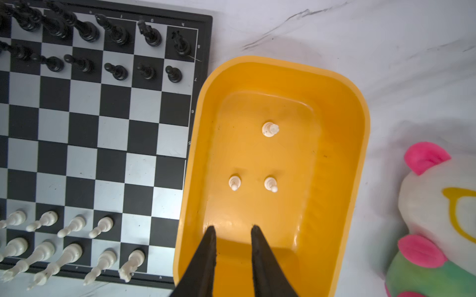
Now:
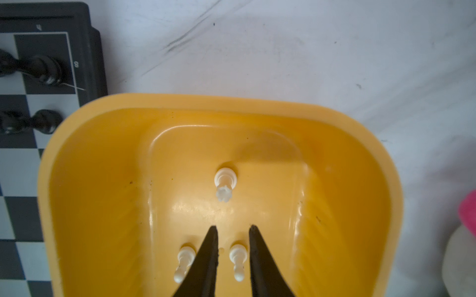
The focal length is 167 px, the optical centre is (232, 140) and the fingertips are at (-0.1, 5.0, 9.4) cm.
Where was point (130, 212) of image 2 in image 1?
[205, 142]
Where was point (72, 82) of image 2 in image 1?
[194, 55]
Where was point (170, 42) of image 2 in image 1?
[246, 44]
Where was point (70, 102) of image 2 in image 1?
[189, 66]
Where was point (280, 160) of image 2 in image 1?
[303, 122]
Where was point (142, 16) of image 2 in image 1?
[232, 28]
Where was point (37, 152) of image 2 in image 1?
[160, 94]
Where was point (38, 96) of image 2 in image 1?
[171, 60]
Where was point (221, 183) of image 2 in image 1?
[267, 130]
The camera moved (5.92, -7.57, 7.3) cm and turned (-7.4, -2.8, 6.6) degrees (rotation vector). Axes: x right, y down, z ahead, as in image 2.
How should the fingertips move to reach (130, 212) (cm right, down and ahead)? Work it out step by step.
In image 1: (205, 142)
Lens distortion: small
Without the rotation = (205, 142) rotated by (7.4, 2.8, -6.6) degrees = (212, 123)
Parallax in y = 123 - 212 = -89 px
Pixels from centre = 123 - 140 = -17 px
Depth = (focal length * move down - pixels from centre * move ahead) / parallax = (167 * (-7.57) - (-17) * 7.3) / (-89) = (-1264.19 - (-124.1)) / (-89) = -1140.09 / (-89) = 12.8 cm
Right of the camera ≈ -7.8 cm
Down from the camera ≈ 5.2 cm
Offset = (right, down, depth) - fingertips = (-7.8, 5.2, 12.8) - (-0.1, 5.0, 9.4) = (-7.7, 0.2, 3.4) cm
Is that point where the fingertips would close? no
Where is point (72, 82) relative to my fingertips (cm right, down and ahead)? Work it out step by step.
In image 1: (194, 55)
Lens distortion: small
Without the rotation = (194, 55) rotated by (7.4, 2.8, -6.6) degrees = (189, 32)
Parallax in x = 189 - 72 = 117 px
Pixels from centre = 189 - 232 = -43 px
Depth = (focal length * move right - pixels from centre * move ahead) / parallax = (167 * 5.92 - (-43) * 7.3) / 117 = (988.64 - (-313.9)) / 117 = 1302.54 / 117 = 11.1 cm
Right of the camera ≈ -10.6 cm
Down from the camera ≈ -3.7 cm
Offset = (right, down, depth) - fingertips = (-10.6, -3.7, 11.1) - (-0.1, 5.0, 9.4) = (-10.5, -8.7, 1.7) cm
Is that point where the fingertips would close? no
